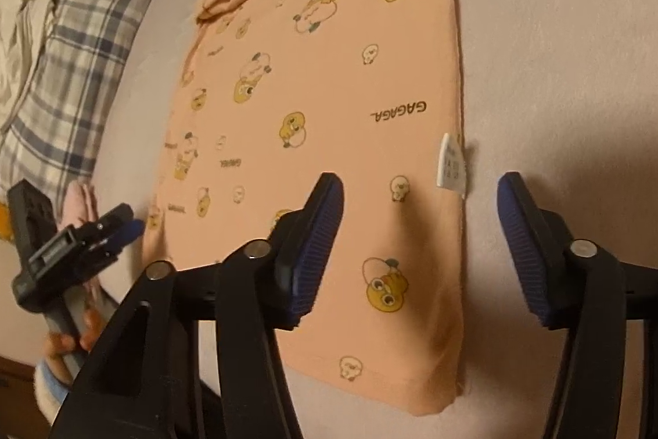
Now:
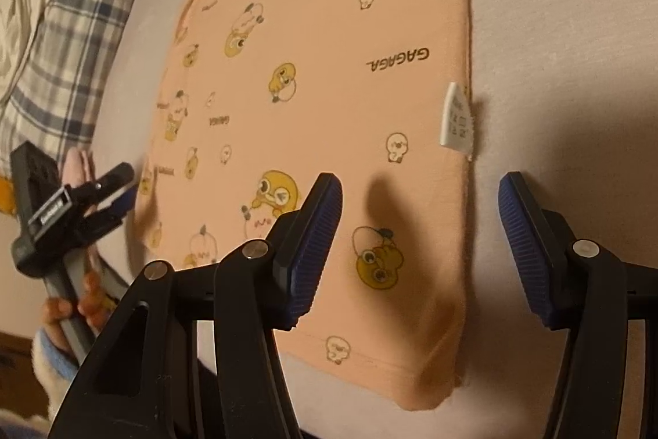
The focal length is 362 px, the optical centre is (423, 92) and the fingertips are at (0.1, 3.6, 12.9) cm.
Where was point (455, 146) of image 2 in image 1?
[450, 186]
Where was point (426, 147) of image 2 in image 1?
[425, 188]
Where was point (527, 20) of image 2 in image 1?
[512, 75]
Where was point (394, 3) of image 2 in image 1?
[394, 60]
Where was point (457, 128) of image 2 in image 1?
[451, 172]
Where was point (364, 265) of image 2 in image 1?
[373, 292]
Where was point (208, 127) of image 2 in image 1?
[219, 168]
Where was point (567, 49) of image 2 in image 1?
[546, 101]
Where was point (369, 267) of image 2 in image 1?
[378, 293]
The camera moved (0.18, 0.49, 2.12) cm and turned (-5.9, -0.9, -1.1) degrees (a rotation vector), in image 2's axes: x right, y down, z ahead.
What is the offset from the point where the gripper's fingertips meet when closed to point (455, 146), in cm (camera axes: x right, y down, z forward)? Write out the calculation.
Match in image 1: (450, 186)
Lens distortion: small
Without the rotation = (450, 186) rotated by (5.9, 0.9, 1.1) degrees = (454, 148)
Parallax in y = 148 − 146 = 2 px, too small to triangulate
Estimated depth ≈ 11.3 cm
Right of the camera = (x − centre x) × depth / focal length = (455 − 423) × 11.3 / 362 = 1.0 cm
Down from the camera = (y − centre y) × depth / focal length = (146 − 92) × 11.3 / 362 = 1.7 cm
From the fingertips = (right, down, depth) − fingertips = (1.0, 1.7, 11.3) − (0.1, 3.6, 12.9) = (0.9, -1.9, -1.6) cm
Between the fingers? no
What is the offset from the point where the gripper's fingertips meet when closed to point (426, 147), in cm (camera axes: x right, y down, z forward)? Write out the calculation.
Match in image 1: (425, 188)
Lens distortion: small
Without the rotation = (425, 188) rotated by (5.9, 0.9, 1.1) degrees = (429, 149)
Parallax in x = 429 − 426 = 3 px, too small to triangulate
Estimated depth ≈ 13.2 cm
Right of the camera = (x − centre x) × depth / focal length = (426 − 423) × 13.2 / 362 = 0.1 cm
Down from the camera = (y − centre y) × depth / focal length = (147 − 92) × 13.2 / 362 = 2.0 cm
From the fingertips = (right, down, depth) − fingertips = (0.1, 2.0, 13.2) − (0.1, 3.6, 12.9) = (0.0, -1.6, 0.3) cm
Between the fingers? maybe
